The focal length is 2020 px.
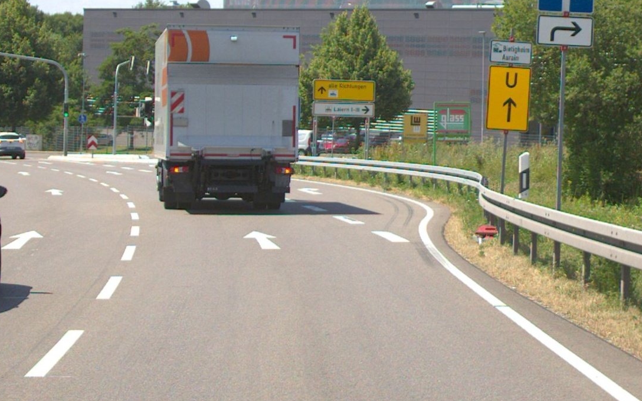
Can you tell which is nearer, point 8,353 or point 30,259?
point 8,353

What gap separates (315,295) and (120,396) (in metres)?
7.14

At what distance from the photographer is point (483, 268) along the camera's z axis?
23.0 metres

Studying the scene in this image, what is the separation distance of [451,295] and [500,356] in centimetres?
500

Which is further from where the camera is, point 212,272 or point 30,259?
point 30,259

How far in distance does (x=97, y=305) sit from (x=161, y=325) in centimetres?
199

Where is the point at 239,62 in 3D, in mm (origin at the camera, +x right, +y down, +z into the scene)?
(-1545, -2577, 38121)

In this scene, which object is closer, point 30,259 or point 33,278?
point 33,278

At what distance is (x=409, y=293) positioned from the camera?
19.4 meters

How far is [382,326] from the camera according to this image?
15943mm

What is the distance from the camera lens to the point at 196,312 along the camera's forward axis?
17.4 metres

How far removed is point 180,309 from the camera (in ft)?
57.0

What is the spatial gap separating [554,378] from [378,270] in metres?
9.95

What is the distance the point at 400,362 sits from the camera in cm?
1357

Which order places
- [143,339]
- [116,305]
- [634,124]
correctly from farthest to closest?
[634,124] → [116,305] → [143,339]

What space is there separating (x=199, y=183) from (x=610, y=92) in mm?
25511

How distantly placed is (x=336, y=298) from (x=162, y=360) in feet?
16.0

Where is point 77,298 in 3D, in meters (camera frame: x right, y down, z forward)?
(-2.24, 0.89, 18.68)

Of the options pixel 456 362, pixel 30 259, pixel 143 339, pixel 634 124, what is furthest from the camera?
pixel 634 124

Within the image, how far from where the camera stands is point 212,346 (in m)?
14.6

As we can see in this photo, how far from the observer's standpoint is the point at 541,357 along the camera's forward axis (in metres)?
14.0

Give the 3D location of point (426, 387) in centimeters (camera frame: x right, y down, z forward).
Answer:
(64, 112, 1227)

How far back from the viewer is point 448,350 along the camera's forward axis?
46.9 feet
